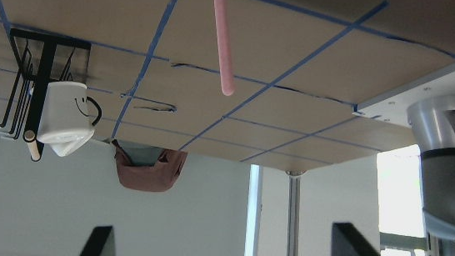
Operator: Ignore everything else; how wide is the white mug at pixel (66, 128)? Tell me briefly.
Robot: Roughly 0.097 m.
